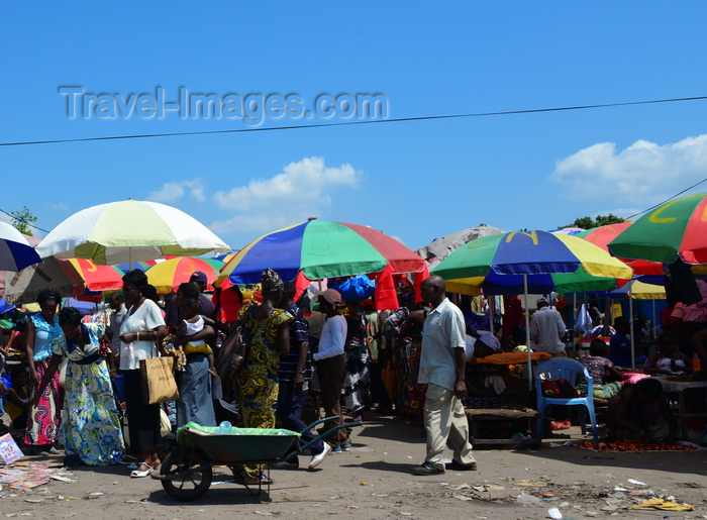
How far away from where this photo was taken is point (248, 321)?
7.18 meters

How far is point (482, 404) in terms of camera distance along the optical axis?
9992 millimetres

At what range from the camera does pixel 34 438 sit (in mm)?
8906

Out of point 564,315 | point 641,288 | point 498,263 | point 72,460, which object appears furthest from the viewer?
point 564,315

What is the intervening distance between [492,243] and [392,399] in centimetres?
353

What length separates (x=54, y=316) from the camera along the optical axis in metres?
9.23

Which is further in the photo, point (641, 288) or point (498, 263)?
point (641, 288)

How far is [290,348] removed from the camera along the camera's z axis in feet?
24.6

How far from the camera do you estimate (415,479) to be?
23.5 ft

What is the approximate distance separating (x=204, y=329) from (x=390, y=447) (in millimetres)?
2885

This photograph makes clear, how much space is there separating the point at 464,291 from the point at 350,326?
13.7 ft

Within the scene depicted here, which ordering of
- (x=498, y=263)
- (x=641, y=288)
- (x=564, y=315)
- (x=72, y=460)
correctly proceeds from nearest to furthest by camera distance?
(x=72, y=460) → (x=498, y=263) → (x=641, y=288) → (x=564, y=315)

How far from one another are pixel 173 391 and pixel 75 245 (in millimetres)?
2603

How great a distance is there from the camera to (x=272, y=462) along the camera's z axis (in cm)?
612

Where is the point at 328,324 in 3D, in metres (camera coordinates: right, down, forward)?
(-0.27, 0.71, 8.40)

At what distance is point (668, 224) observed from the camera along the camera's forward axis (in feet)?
27.1

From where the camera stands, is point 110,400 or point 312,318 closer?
point 110,400

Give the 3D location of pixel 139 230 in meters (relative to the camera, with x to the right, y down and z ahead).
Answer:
(-2.53, -0.35, 9.01)

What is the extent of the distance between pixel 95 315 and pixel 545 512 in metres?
14.5

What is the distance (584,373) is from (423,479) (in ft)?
11.8

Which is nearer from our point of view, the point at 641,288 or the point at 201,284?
the point at 201,284

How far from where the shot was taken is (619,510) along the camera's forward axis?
19.5 feet

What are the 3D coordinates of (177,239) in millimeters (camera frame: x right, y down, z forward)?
(-2092, -240, 9016)
